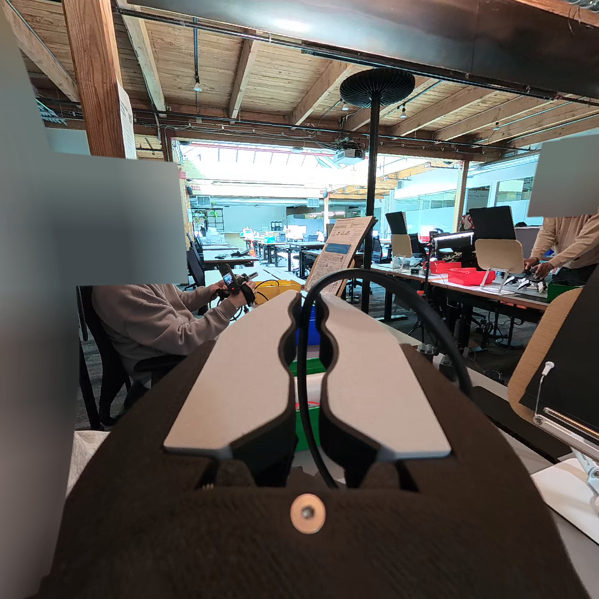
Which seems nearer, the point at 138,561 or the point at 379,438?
the point at 138,561

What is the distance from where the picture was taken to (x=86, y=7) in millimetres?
1499

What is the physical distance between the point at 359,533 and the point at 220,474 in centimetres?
2.8

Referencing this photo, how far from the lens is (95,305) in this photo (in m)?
1.014

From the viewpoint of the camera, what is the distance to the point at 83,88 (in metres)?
1.561

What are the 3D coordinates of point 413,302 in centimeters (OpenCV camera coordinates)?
(4.6, 0.2, 11.7)

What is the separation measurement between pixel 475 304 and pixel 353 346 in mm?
2400

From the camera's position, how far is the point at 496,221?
6.129 ft

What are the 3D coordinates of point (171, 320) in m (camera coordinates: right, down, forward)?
(-0.451, 0.078, 1.061)

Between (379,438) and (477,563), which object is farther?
(379,438)

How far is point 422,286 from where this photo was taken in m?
2.678

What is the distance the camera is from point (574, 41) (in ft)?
8.488

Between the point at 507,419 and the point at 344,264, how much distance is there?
943 mm

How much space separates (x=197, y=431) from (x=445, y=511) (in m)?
0.053

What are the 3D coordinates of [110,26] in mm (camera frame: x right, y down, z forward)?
(-956, -1381, 1594)

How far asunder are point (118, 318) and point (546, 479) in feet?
3.891

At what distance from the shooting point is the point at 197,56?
4.113 meters

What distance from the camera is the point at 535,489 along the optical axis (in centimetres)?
5.5

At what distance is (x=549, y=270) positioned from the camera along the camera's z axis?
1818 mm
